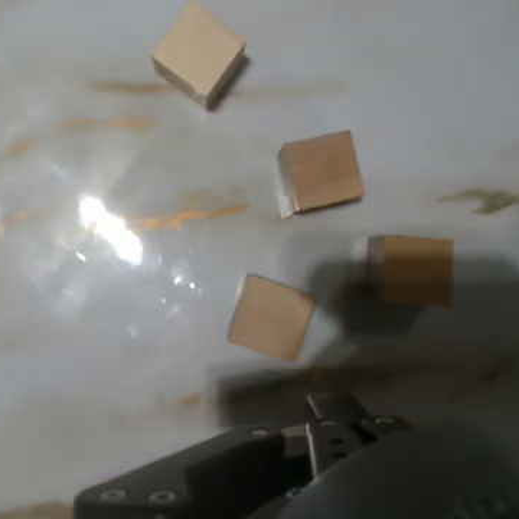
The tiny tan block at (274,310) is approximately 3.1 cm in width.
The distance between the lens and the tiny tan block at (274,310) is 28.1 cm.
